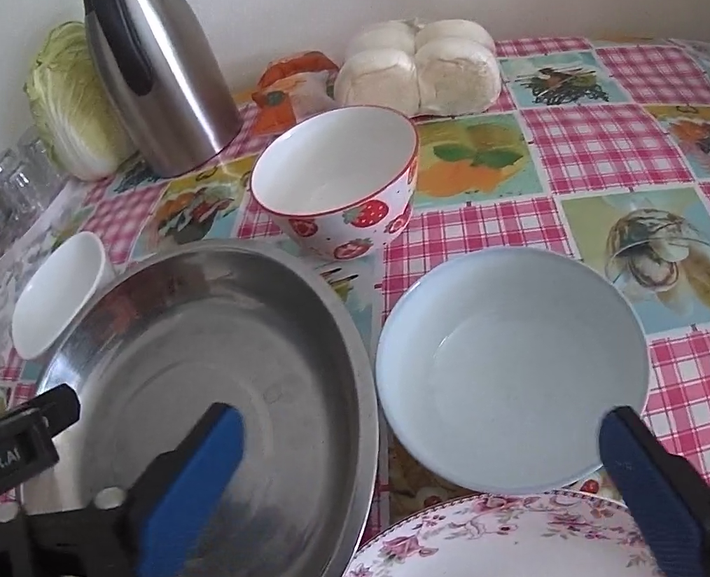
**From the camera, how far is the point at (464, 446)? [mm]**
It's roughly 167 mm from the lens.

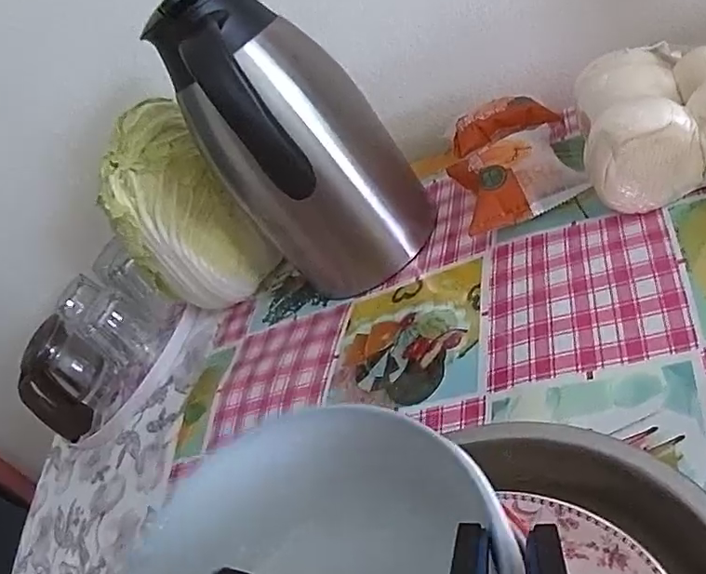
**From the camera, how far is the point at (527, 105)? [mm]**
It's roughly 442 mm from the lens.

